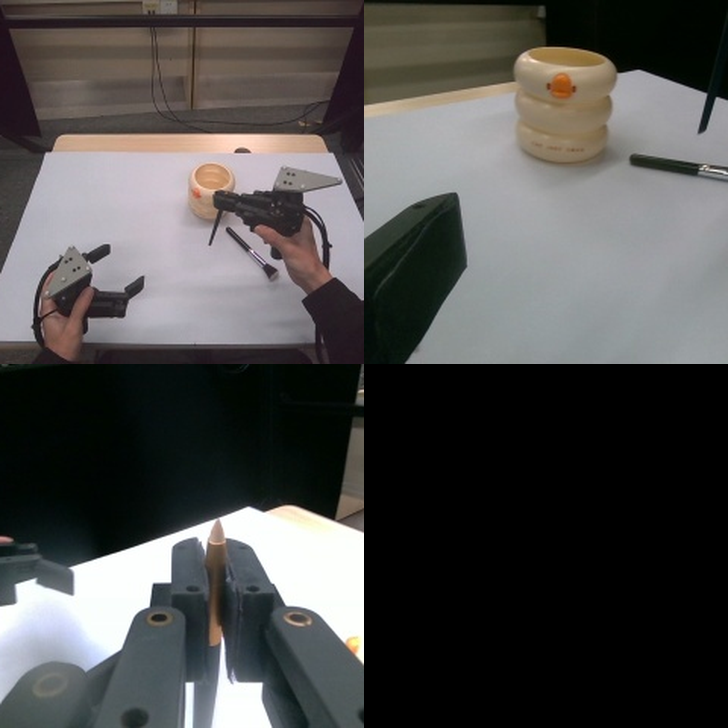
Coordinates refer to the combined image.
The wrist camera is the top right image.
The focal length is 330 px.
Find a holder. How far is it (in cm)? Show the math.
Pixel: (566, 103)
Edge pixels: (516, 105), (612, 105)
Apparent size = 612 - 516 = 96 px
Actual size ≈ 9.7 cm
Depth = focal length × actual size / apparent size = 330 × 9.7 / 96 = 33.3 cm
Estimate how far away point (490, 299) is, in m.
0.202
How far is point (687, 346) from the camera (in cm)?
18.9
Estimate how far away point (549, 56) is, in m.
0.356
